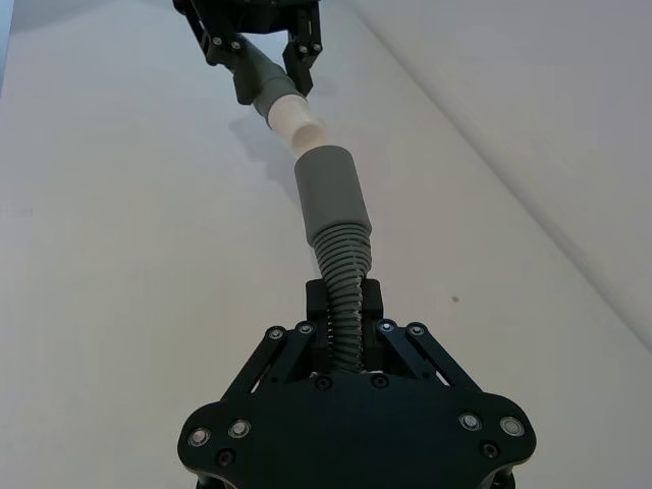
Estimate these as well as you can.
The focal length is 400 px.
The distance from the camera to pixel column 89, row 405 comes out to 21.3 cm.
From the lens, pixel column 397, row 143 is about 45.3 cm away.
The difference in camera distance, pixel column 547, row 64 minus pixel column 452, row 433, is 30.9 cm.
The camera is separated from pixel column 392, row 83 by 55.4 cm.
Pixel column 125, row 225 appears at a camera distance of 29.6 cm.
Relative to the camera, pixel column 161, row 209 sits at a depth of 31.2 cm.
The direct distance between pixel column 125, row 225 and pixel column 392, row 83 works out to 41.0 cm.
